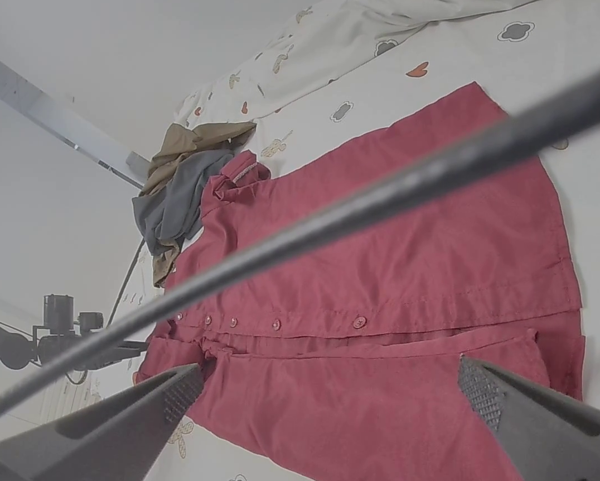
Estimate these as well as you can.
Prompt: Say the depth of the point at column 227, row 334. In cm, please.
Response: 37.7 centimetres

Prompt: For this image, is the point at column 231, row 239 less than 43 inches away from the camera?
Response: yes

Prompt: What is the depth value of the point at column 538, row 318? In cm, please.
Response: 13.4 centimetres

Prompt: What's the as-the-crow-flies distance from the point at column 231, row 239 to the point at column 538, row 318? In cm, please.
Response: 43.2 centimetres

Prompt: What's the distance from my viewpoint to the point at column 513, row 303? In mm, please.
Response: 149 millimetres

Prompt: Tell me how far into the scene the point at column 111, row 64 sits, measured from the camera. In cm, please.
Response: 134.6 centimetres

